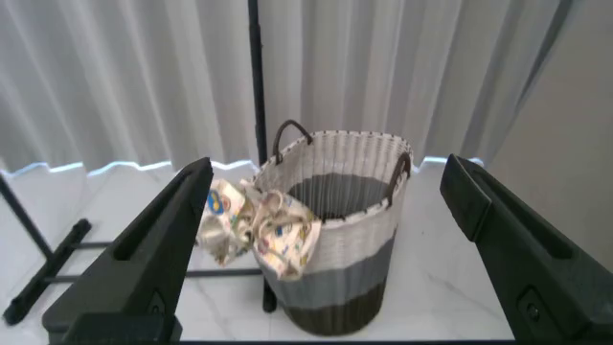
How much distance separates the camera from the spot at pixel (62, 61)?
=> Around 123.1 cm.
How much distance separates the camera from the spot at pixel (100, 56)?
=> Around 122.8 cm.
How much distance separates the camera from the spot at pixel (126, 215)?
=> Around 124.1 cm.
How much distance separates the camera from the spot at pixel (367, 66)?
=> Around 130.4 cm.
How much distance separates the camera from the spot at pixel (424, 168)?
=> Around 151.2 cm.
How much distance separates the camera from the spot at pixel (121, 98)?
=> Around 132.9 cm.
